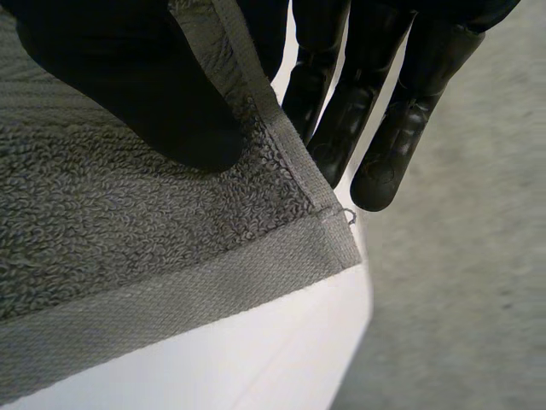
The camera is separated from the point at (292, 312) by 32.8 centimetres.
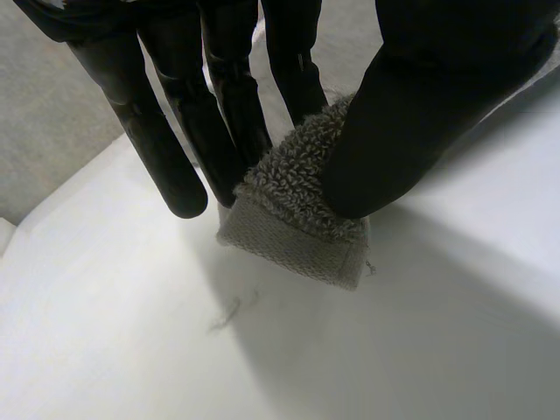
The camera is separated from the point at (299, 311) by 12.9 centimetres.
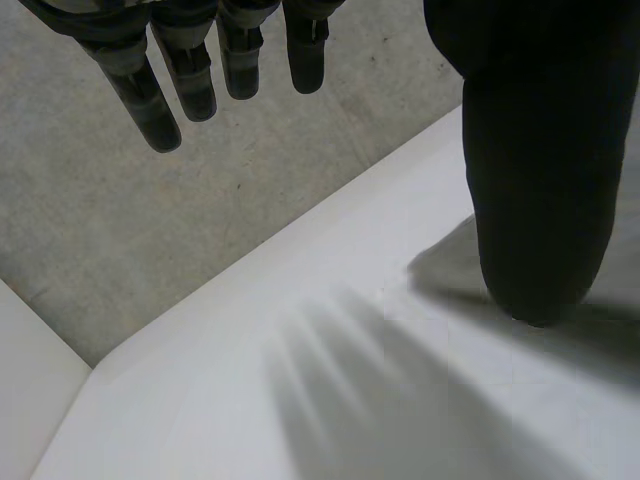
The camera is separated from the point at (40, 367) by 51.3 centimetres.
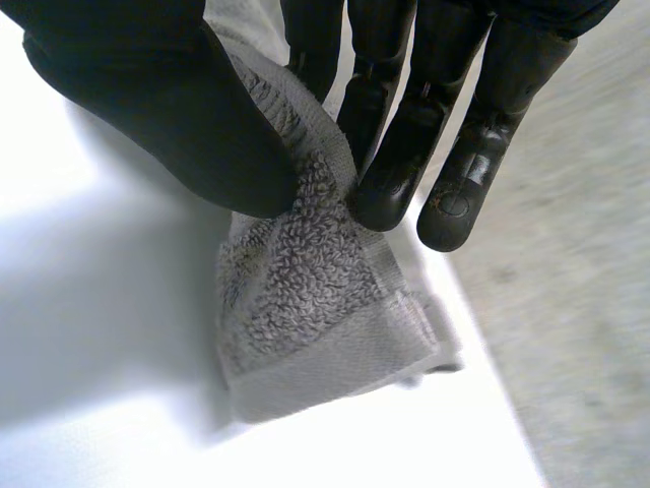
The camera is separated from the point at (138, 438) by 15.0 centimetres.
